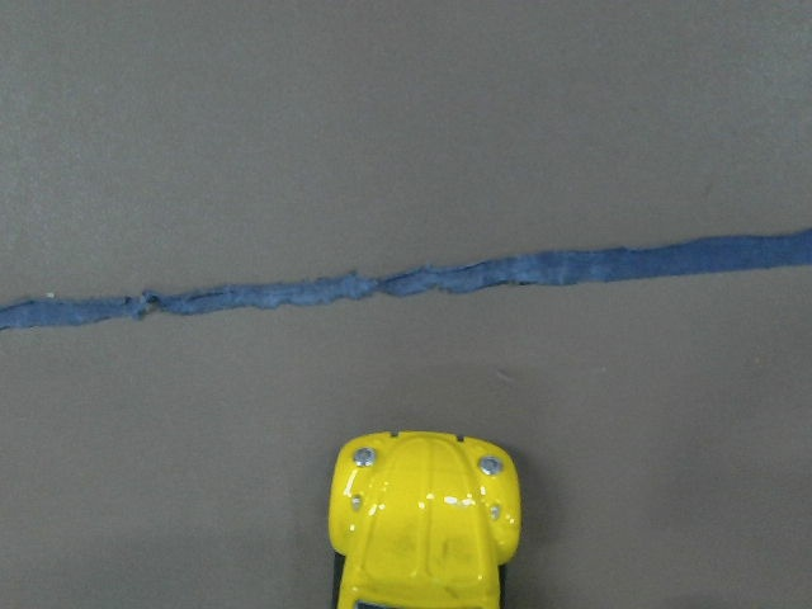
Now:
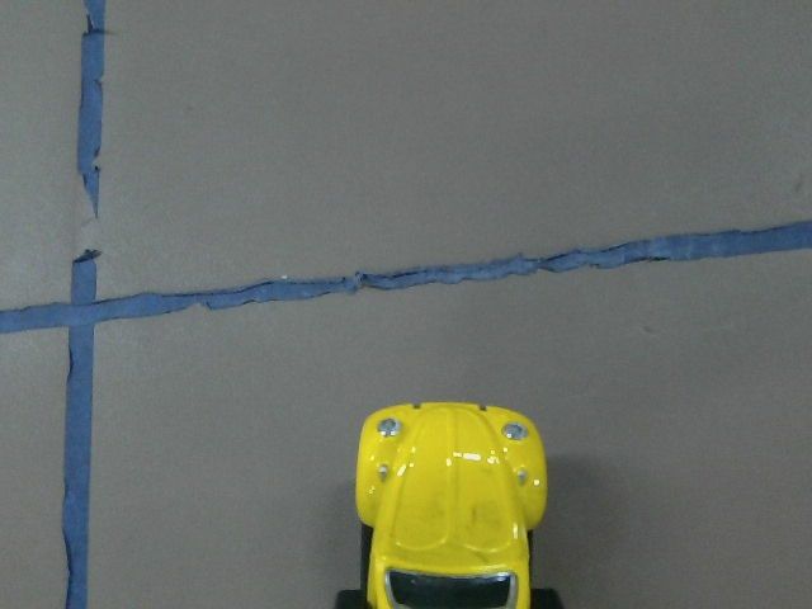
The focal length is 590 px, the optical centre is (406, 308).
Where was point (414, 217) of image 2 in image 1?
[217, 217]
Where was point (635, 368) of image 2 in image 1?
[485, 420]
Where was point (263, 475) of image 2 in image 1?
[42, 541]
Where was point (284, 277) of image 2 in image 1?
[51, 295]
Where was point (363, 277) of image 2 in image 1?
[152, 298]
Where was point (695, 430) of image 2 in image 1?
[549, 493]
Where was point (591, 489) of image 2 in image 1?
hidden
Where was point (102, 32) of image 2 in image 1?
out of view
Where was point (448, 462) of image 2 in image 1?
moved
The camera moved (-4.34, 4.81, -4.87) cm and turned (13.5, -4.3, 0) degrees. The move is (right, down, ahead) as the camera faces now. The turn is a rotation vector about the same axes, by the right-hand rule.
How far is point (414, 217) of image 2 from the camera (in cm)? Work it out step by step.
In image 1: (217, 217)
Lens distortion: small
Corrected for the turn = (217, 217) rotated by (-13.5, 4.3, 0) degrees = (266, 357)
Parallax in x = 266 - 414 = -148 px
Pixels from centre = 266 - 406 = -140 px
Depth = (focal length * move right - pixels from centre * move ahead) / parallax = (590 * (-4.34) - (-140) * (-4.87)) / (-148) = (-2560.6 - 681.8) / (-148) = -3242.4 / (-148) = 21.9 cm
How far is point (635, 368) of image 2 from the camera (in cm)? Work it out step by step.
In image 1: (485, 420)
Lens distortion: small
Corrected for the turn = (485, 420) rotated by (-13.5, 4.3, 0) degrees = (539, 577)
Parallax in y = 577 - 368 = 209 px
Pixels from centre = 577 - 308 = 269 px
Depth = (focal length * move down - pixels from centre * move ahead) / parallax = (590 * 4.81 - 269 * (-4.87)) / 209 = (2837.9 - (-1310.03)) / 209 = 4147.93 / 209 = 19.8 cm
